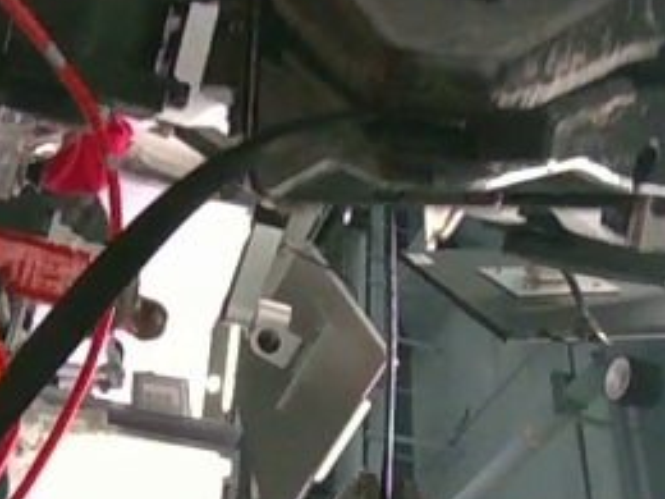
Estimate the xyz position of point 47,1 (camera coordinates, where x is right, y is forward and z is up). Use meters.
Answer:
(-0.118, 0.438, 0.102)

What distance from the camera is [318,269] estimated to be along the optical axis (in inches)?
39.67

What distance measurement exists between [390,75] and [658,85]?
0.081m

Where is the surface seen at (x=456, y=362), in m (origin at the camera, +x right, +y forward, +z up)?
(0.553, 4.414, -0.505)

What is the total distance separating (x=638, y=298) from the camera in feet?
3.055

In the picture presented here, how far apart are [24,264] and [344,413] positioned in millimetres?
301

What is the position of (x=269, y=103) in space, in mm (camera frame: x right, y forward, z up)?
(-10, 161, 22)

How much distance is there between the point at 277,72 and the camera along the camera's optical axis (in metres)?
0.156

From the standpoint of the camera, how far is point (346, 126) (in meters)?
0.112

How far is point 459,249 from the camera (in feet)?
3.476

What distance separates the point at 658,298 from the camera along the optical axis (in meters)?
0.944

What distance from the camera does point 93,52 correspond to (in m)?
0.437

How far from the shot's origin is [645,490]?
3.311m

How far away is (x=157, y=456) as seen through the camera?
383.1 centimetres
